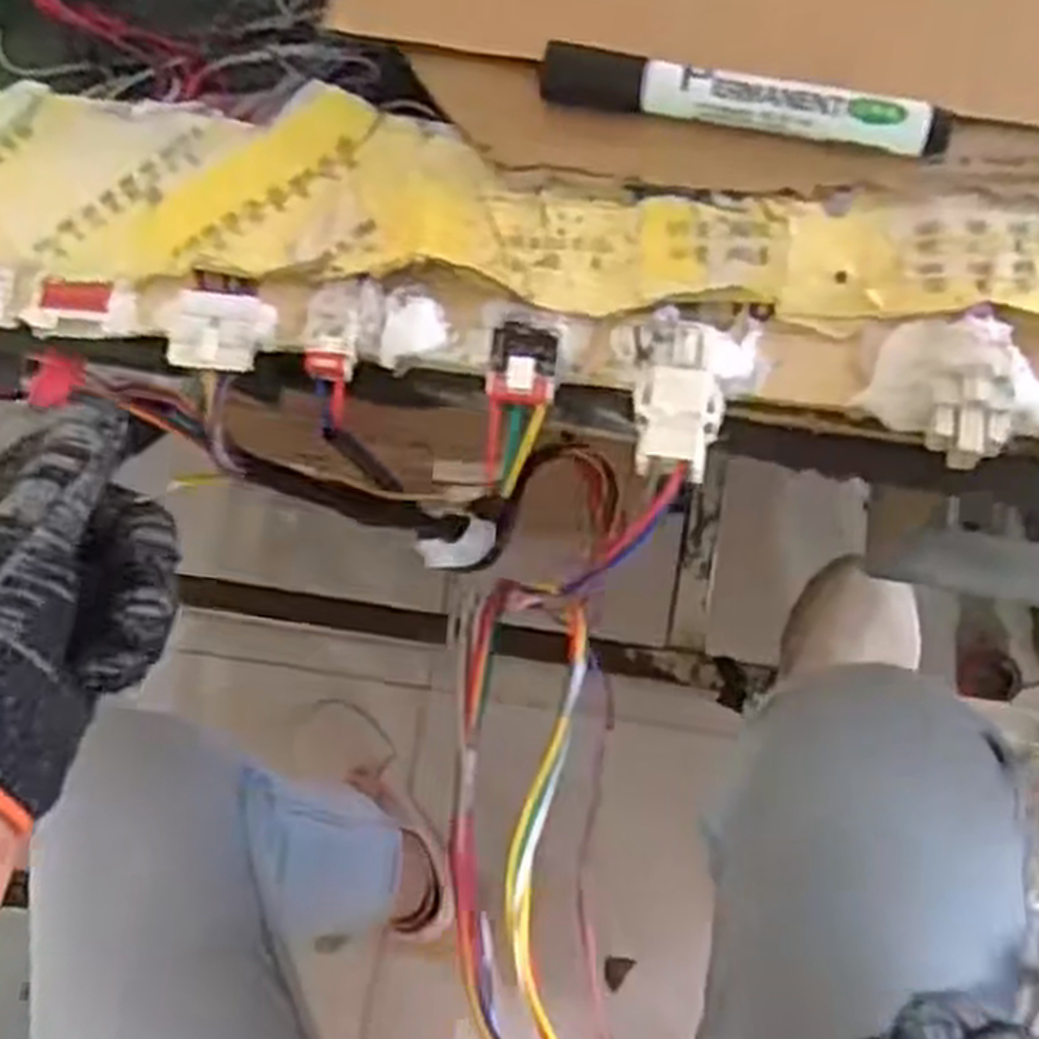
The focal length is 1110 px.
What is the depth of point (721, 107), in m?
0.348
